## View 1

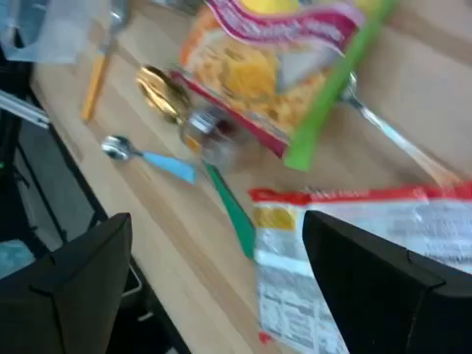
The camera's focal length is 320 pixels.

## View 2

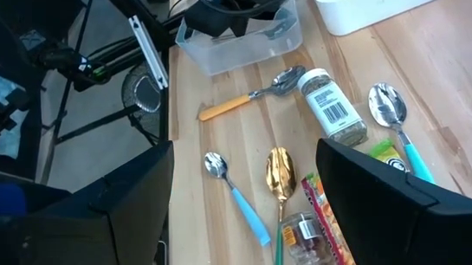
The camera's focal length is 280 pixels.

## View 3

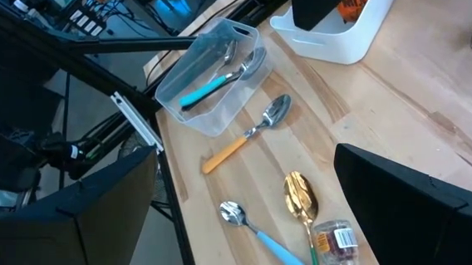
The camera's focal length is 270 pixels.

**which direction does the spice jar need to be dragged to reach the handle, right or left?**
left

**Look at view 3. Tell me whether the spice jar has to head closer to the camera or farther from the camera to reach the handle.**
farther

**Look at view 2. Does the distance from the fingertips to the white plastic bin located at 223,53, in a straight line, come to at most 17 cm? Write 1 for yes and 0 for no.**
0

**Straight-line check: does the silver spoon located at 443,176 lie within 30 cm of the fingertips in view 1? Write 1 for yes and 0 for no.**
1

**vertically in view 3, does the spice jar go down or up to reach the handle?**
up

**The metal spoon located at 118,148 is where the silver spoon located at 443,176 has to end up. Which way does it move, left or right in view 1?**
left

